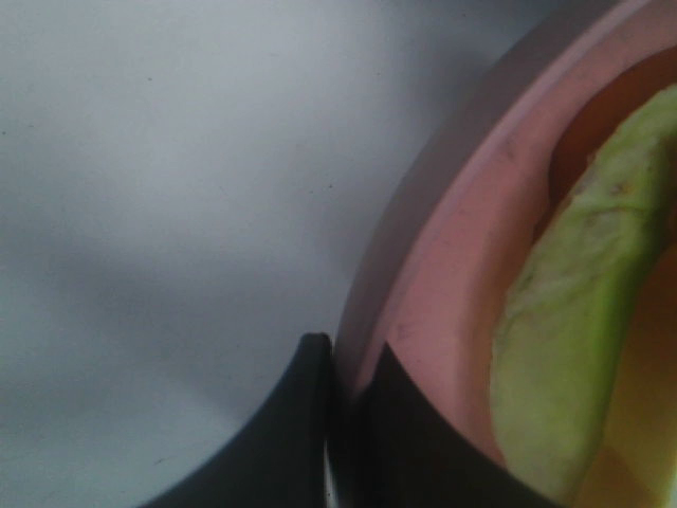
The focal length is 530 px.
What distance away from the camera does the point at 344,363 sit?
0.327ft

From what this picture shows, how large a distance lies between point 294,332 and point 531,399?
0.145m

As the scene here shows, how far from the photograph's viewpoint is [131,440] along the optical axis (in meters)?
0.232

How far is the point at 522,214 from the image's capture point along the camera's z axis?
0.114 metres

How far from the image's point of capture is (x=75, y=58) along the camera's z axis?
0.576 ft

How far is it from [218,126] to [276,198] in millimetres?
38

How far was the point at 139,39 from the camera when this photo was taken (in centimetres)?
18.2

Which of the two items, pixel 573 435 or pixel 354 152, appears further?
pixel 354 152

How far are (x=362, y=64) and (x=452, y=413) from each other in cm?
14.6

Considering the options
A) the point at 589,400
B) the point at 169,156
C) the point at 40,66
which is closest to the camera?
the point at 589,400

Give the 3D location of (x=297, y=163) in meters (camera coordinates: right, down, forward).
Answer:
(-0.017, -0.029, 0.221)

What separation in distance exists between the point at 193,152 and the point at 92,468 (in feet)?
0.469

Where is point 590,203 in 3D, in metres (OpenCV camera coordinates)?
(0.052, -0.006, 0.110)

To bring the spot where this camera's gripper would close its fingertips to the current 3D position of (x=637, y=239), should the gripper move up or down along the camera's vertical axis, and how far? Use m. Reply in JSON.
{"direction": "up", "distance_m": 0.030}

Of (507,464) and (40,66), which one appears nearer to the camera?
(507,464)

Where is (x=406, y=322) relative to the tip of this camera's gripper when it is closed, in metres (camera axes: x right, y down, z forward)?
(0.015, -0.012, -0.007)

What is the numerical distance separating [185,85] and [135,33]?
0.023 metres

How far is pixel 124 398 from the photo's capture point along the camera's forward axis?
22.4 cm

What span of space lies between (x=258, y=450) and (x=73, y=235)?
15.1cm

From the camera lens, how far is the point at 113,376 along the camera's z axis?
219 millimetres

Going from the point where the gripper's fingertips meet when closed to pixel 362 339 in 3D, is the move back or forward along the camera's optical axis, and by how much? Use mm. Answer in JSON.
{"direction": "back", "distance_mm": 26}

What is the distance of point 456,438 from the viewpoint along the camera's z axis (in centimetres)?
7.6

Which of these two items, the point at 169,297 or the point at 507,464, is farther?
the point at 169,297

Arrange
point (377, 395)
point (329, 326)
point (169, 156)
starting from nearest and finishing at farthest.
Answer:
point (377, 395), point (169, 156), point (329, 326)

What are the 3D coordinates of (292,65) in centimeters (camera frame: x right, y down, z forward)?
(-1.8, -6.6, 20.7)

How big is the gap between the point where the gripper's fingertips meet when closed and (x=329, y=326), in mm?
138

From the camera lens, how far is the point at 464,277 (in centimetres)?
11.5
